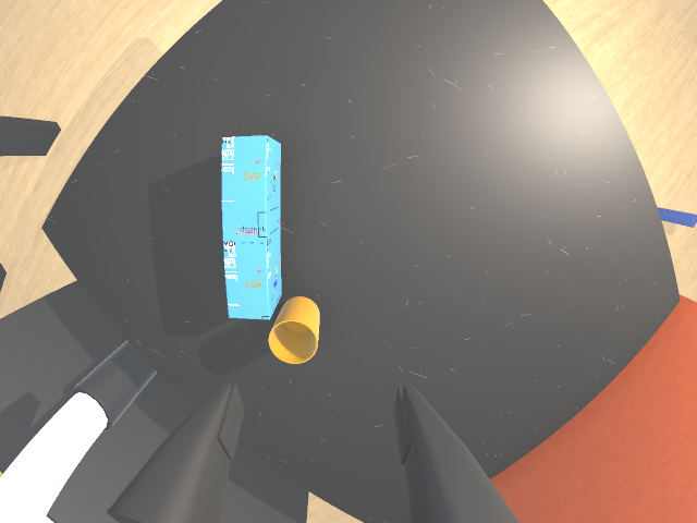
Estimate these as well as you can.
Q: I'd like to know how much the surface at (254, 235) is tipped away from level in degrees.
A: 0°.
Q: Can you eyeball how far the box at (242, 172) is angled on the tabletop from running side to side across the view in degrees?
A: 88°.
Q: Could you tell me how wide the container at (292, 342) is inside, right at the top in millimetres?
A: 44 millimeters.
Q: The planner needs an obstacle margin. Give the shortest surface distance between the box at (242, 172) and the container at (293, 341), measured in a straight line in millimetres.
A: 8 millimeters.
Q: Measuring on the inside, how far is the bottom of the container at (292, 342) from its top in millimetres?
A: 65 millimeters.
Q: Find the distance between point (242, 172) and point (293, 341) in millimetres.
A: 185 millimeters.
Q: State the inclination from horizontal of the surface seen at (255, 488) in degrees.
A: 90°.
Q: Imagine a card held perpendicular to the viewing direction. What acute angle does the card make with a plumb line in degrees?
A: 76°.
